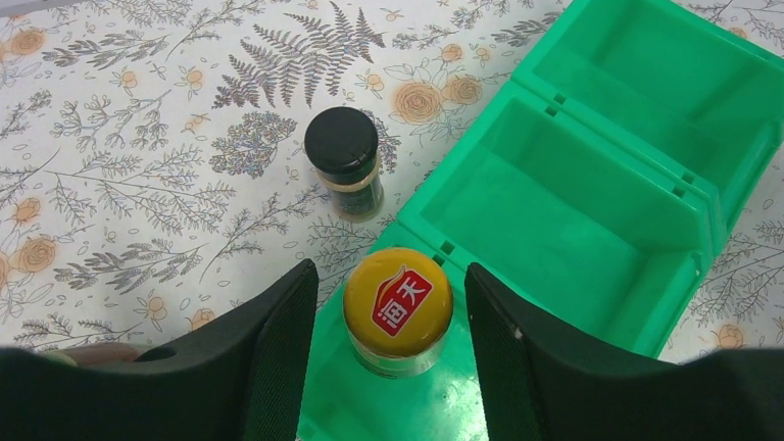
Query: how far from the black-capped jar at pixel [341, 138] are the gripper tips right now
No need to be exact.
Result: about 0.11 meters
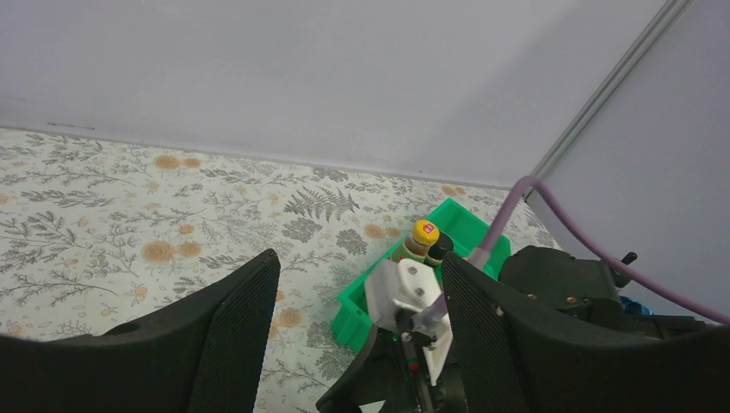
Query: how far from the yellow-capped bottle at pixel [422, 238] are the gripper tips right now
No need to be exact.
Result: about 0.29 meters
